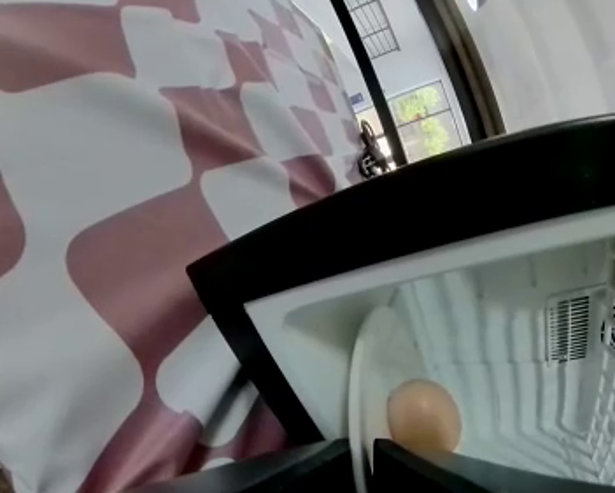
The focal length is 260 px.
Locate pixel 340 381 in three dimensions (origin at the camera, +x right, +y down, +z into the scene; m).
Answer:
(0.014, 0.064, 0.114)

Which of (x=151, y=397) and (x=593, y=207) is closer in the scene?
(x=593, y=207)

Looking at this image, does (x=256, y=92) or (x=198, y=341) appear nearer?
(x=198, y=341)

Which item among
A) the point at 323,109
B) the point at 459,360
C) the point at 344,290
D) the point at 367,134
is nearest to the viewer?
the point at 344,290

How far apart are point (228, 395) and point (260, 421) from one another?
1.00 inches

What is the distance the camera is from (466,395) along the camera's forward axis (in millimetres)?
266

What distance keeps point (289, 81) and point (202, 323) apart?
0.968ft

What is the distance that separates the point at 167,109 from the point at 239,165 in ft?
0.192

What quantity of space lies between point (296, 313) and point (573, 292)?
0.293 m

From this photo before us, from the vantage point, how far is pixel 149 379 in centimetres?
9.4

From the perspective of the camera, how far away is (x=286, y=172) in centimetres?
23.7

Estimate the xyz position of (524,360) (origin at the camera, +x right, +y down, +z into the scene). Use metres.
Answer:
(0.256, 0.125, 0.225)

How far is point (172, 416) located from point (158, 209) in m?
0.094

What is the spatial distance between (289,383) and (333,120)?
1.295 feet

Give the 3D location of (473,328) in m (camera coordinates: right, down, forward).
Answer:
(0.186, 0.086, 0.247)

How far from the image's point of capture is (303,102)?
0.323m

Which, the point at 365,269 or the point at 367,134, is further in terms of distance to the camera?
the point at 367,134

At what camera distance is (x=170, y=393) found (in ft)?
0.319

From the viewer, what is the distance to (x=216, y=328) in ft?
0.420

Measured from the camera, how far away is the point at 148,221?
0.123 metres

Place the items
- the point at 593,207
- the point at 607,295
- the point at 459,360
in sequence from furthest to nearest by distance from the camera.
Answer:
the point at 459,360
the point at 607,295
the point at 593,207

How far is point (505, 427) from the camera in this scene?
246 mm

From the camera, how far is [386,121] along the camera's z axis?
588 mm
